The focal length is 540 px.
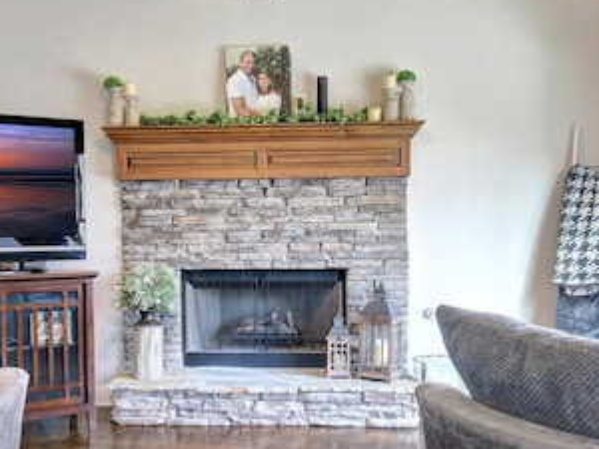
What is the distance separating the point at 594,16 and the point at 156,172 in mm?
2912

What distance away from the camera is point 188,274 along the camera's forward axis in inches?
140

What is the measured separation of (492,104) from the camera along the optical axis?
3.64 meters

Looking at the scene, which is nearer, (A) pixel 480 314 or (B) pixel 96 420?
(A) pixel 480 314

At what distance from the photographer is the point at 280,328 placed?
144 inches

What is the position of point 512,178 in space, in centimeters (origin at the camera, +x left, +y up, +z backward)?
(-132, 29, -365)

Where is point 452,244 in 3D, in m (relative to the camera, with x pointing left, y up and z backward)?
(-0.95, -0.13, -3.63)

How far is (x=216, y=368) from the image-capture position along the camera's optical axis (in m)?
3.49

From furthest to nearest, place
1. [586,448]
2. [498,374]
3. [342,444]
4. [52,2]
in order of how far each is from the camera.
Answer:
[52,2]
[342,444]
[498,374]
[586,448]

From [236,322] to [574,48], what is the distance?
2771mm

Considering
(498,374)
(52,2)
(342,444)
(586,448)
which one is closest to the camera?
(586,448)

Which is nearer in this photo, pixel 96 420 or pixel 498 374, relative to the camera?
pixel 498 374

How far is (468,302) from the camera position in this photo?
143 inches

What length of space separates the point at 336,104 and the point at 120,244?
167cm

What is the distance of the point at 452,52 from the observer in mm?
3618

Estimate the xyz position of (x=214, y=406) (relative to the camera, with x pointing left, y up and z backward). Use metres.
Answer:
(0.51, -1.07, -3.15)

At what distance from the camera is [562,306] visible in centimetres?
356

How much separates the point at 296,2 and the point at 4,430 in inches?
122

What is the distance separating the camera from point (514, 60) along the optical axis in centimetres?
365

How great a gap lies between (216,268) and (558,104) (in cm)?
240

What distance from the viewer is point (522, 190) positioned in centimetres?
365

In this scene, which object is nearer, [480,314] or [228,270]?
[480,314]

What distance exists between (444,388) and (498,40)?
2877 mm
